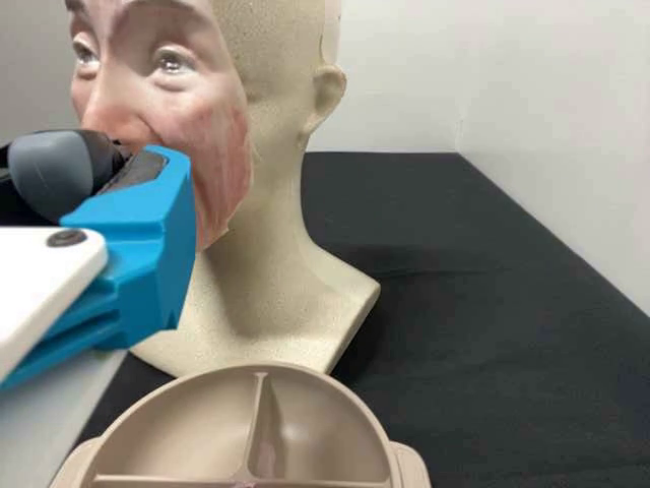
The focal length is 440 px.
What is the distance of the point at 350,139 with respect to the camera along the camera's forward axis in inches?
43.61

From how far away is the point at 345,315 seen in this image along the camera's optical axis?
1.209ft

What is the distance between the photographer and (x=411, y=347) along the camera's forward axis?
0.43 m

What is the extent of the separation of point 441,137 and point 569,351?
77.0 centimetres

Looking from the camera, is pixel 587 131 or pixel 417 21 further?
pixel 417 21

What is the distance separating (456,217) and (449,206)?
0.152ft

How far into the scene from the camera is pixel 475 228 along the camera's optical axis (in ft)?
2.22

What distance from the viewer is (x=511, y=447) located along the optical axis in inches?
12.96

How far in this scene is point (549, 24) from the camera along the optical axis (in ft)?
2.31

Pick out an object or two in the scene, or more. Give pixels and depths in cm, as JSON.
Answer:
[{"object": "bowl", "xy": [335, 407], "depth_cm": 30.6}]

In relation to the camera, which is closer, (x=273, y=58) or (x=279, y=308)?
(x=273, y=58)

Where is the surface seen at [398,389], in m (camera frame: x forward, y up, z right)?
(0.378, -0.123, 0.063)

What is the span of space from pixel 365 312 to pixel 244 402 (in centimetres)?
14.3

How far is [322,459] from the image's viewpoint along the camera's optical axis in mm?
303

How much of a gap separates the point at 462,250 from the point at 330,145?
23.38 inches

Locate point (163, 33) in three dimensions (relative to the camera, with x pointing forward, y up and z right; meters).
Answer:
(0.233, 0.110, -0.084)

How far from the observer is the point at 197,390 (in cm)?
31.5

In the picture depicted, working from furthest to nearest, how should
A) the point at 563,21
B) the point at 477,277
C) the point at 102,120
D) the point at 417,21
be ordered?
1. the point at 417,21
2. the point at 563,21
3. the point at 477,277
4. the point at 102,120
